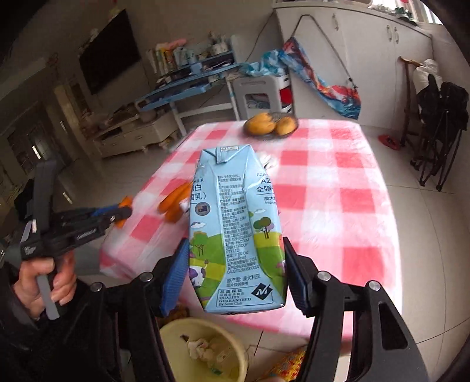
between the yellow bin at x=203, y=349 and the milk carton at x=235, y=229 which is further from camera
the yellow bin
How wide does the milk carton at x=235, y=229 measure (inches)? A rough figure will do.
2 in
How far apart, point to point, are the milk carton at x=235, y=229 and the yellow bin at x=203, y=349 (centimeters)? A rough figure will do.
52 cm
